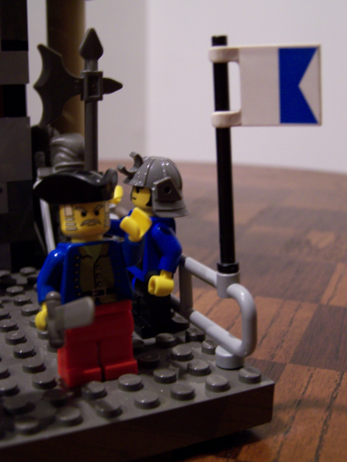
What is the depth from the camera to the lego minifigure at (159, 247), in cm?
16.5
